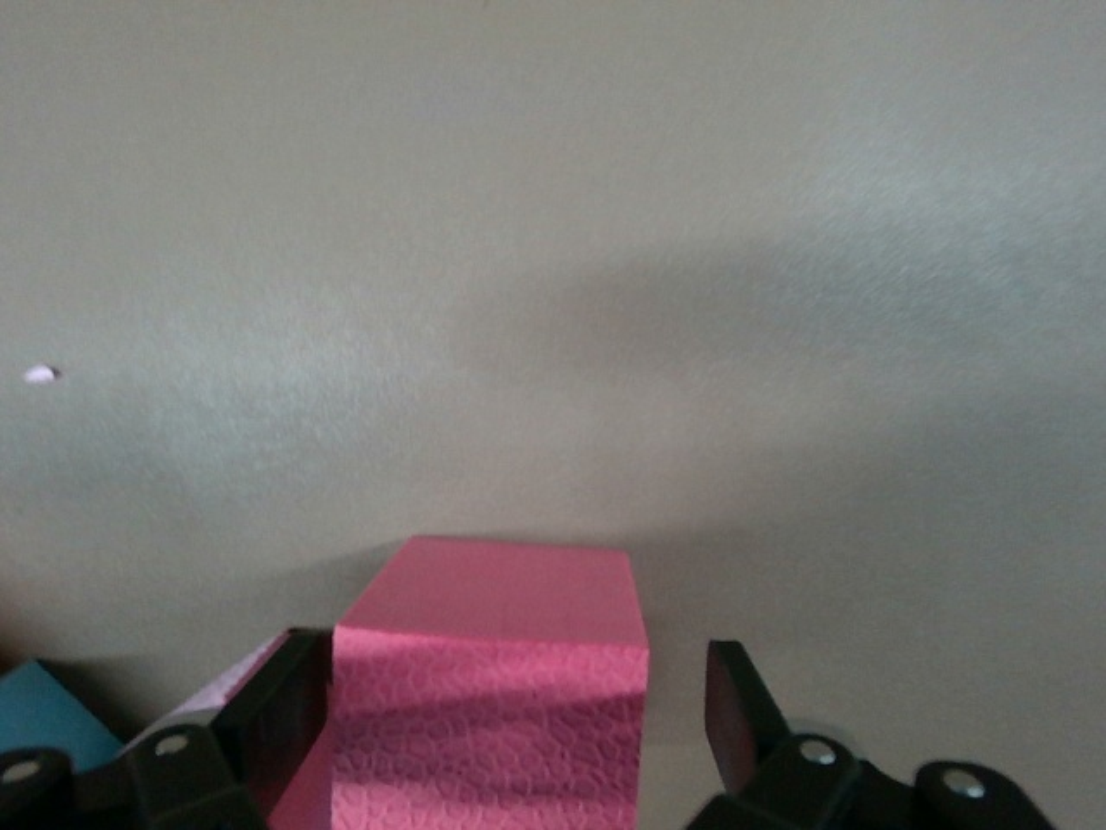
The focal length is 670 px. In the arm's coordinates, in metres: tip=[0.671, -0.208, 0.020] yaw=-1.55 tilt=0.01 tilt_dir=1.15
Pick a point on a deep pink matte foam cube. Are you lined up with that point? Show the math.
Deep pink matte foam cube: at (493, 657)
Going straight down, the gripper lands at: (516, 675)
Gap right in the image ≈ -0.002 m
Gap up in the image ≈ 0.020 m
Image right, in the arm's axes = (cos(yaw), sin(yaw)) = (cos(-1.55), sin(-1.55)) = (0.021, -1.000)
Image up, in the arm's axes = (-sin(yaw), cos(yaw)) = (1.000, 0.021)
Move = gap right * image right + gap up * image up = -0.002 * (0.021, -1.000) + 0.020 * (1.000, 0.021) = (0.020, 0.002) m
Target = tip + move = (0.671, -0.208) + (0.020, 0.002) = (0.691, -0.206) m
Distance to move = sqrt(0.020^2 + 0.002^2) = 0.02010 m
Lined up (within 0.02 m)? 0.02010 >= 0.02, so no
